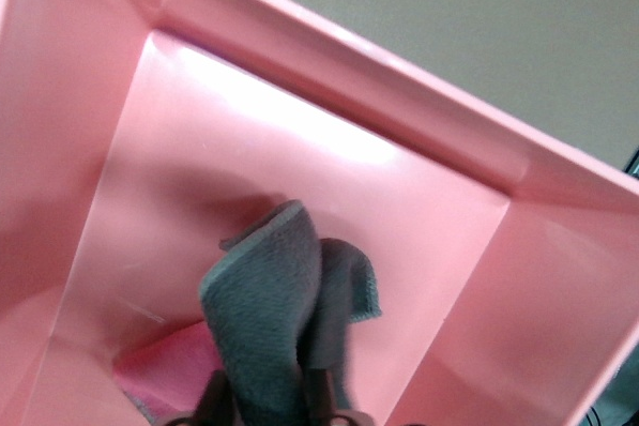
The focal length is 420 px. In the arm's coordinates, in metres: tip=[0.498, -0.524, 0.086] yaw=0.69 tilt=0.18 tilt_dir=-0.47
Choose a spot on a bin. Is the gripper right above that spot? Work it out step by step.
Bin: pixel (142, 115)
Where the gripper would land: (271, 390)
Gap right in the picture ≈ -0.061 m
Gap up in the picture ≈ 0.106 m
Picture right, in the arm's axes = (cos(yaw), sin(yaw)) = (cos(0.69), sin(0.69)) = (0.771, 0.637)
Picture up, in the arm's axes = (-sin(yaw), cos(yaw)) = (-0.637, 0.771)
Move = gap right * picture right + gap up * picture up = -0.061 * (0.771, 0.637) + 0.106 * (-0.637, 0.771) = (-0.115, 0.043) m
Goal = tip + move = (0.498, -0.524) + (-0.115, 0.043) = (0.383, -0.481) m
Length of the move = sqrt((-0.115)^2 + 0.043^2) = 0.123 m
Lined up (within 0.02 m)? 0.123 >= 0.02, so no
